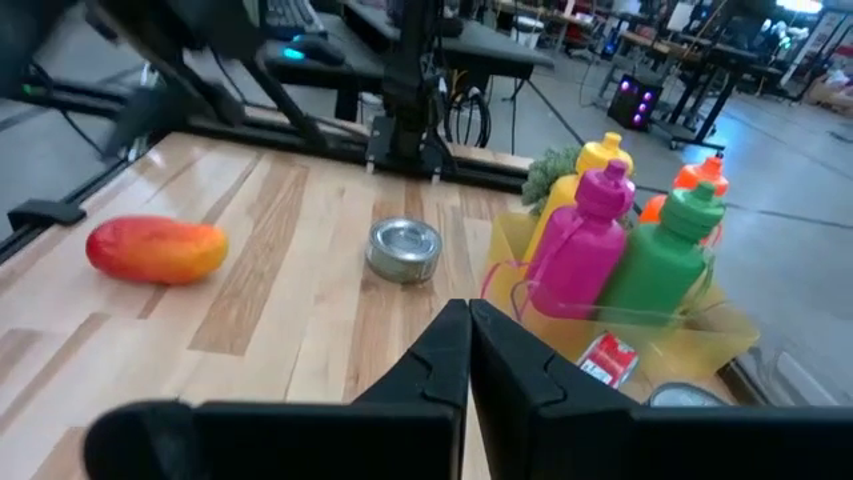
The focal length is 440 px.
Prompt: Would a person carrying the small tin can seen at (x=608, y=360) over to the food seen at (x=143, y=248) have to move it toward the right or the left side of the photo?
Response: left

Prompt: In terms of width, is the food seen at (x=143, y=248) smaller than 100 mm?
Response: yep

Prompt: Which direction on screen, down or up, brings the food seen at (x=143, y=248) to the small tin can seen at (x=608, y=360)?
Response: down

